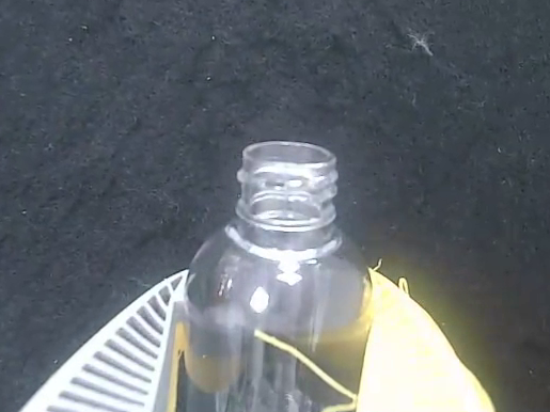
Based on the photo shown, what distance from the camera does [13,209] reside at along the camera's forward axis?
0.563 feet

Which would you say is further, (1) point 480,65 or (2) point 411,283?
(1) point 480,65

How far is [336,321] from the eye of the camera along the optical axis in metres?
0.103

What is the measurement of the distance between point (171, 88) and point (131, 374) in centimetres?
13.2

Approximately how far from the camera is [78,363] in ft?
0.303

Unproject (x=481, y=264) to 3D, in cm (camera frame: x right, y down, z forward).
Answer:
(8.3, 2.3, 19.6)

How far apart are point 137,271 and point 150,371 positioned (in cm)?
8.2

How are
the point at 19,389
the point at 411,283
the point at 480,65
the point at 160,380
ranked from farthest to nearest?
1. the point at 480,65
2. the point at 411,283
3. the point at 19,389
4. the point at 160,380

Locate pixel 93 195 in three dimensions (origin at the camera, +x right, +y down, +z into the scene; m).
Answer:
(-0.067, -0.004, 0.178)

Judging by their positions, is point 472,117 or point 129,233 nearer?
point 129,233

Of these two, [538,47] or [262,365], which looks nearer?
[262,365]

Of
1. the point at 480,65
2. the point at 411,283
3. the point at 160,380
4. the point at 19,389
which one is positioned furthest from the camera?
the point at 480,65

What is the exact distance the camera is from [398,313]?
11.3cm

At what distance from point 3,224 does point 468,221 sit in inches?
6.98

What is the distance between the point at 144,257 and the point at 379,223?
0.092 m

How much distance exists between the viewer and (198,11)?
0.211 meters

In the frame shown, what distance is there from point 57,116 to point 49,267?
0.191 ft

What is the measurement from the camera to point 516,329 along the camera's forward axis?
19.0 cm

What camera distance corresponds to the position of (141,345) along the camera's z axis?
10.0 cm

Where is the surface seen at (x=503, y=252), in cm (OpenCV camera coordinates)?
(9.3, 1.9, 20.0)

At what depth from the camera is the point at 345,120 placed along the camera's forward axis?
0.678 ft

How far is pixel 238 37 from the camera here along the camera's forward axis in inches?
8.28

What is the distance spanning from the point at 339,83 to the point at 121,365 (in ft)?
0.511
